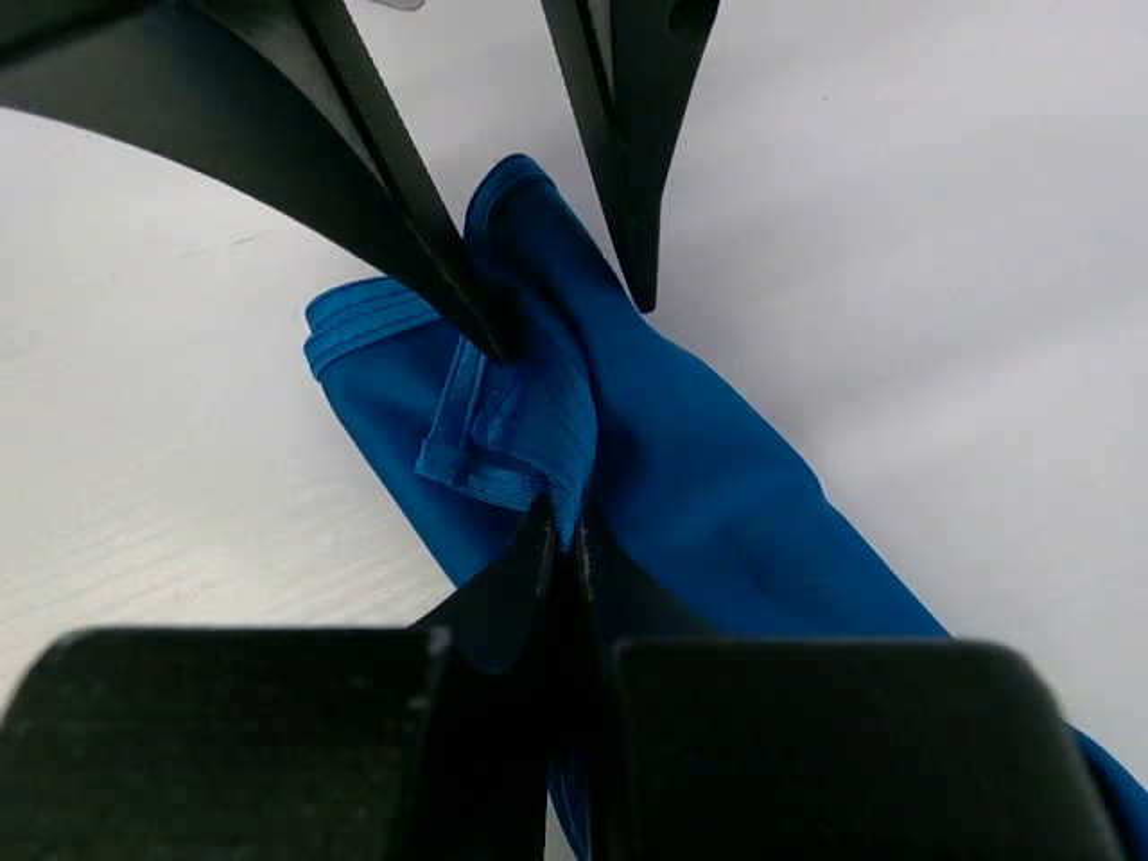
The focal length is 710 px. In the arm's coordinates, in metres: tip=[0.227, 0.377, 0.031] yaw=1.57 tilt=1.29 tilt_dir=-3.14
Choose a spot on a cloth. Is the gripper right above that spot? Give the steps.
Cloth: at (607, 413)
Where the gripper would land: (563, 514)
Error right in the picture ≈ 0.009 m
Error up in the picture ≈ 0.024 m
Picture right, in the arm's axes = (cos(yaw), sin(yaw)) = (cos(1.57), sin(1.57)) = (0.001, 1.000)
Picture up, in the arm's axes = (-sin(yaw), cos(yaw)) = (-1.000, 0.001)
Move = error right × picture right + error up × picture up = 0.009 × (0.001, 1.000) + 0.024 × (-1.000, 0.001) = (-0.024, 0.009) m
Goal = tip + move = (0.227, 0.377) + (-0.024, 0.009) = (0.203, 0.386) m
Length of the move = √((-0.024)² + 0.009²) = 0.026 m
Lined up (within 0.02 m)? 0.026 ≥ 0.02, so no
